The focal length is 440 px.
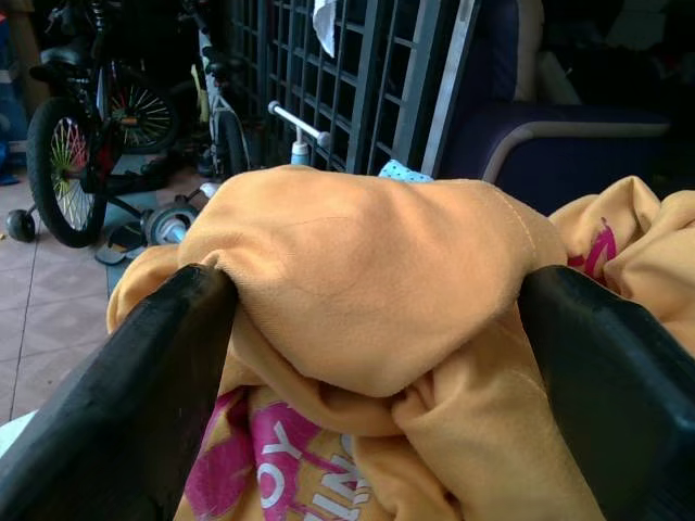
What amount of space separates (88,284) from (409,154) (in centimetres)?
95.6

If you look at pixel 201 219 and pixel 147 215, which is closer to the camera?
pixel 201 219

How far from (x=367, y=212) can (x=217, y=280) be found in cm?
3.5

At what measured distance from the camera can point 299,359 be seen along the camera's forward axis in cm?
9.5

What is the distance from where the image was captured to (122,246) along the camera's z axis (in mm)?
1360

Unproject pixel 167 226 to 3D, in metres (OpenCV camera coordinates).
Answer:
(-0.548, -0.082, 1.342)

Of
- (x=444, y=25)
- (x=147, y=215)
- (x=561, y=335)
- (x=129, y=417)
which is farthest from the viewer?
(x=147, y=215)

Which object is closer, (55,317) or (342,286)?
(342,286)

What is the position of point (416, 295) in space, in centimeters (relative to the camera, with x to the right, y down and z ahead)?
(1.4, 0.9, 9.1)

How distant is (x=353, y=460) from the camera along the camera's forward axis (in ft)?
0.359

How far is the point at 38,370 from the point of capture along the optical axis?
3.290ft

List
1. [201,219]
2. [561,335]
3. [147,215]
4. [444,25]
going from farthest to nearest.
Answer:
[147,215] > [444,25] > [201,219] > [561,335]

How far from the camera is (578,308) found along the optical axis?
0.080 metres

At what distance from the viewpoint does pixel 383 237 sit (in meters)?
0.095

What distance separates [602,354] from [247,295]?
0.067 m

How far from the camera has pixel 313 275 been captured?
3.51 inches

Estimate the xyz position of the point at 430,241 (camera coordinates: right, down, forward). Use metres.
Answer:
(0.018, -0.003, 0.097)

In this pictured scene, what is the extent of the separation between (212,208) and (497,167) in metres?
1.354

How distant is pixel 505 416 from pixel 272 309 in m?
0.053

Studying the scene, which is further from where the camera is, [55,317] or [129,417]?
[55,317]

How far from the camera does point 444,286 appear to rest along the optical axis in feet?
0.304

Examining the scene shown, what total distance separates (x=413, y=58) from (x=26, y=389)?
1166mm

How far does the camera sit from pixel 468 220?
10.1 centimetres
